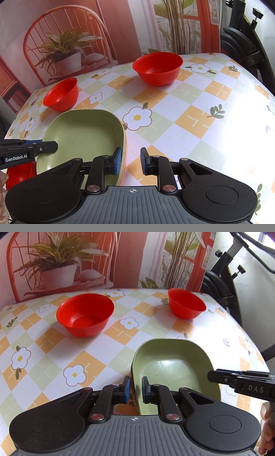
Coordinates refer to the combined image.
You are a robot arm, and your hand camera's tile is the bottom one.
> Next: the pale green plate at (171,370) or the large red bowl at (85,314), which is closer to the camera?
the pale green plate
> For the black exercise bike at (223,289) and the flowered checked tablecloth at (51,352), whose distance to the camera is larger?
the black exercise bike
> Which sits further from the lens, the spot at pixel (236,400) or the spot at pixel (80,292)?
the spot at pixel (80,292)
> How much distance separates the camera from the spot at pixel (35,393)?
16.2 centimetres
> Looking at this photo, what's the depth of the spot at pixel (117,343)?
25.4 centimetres
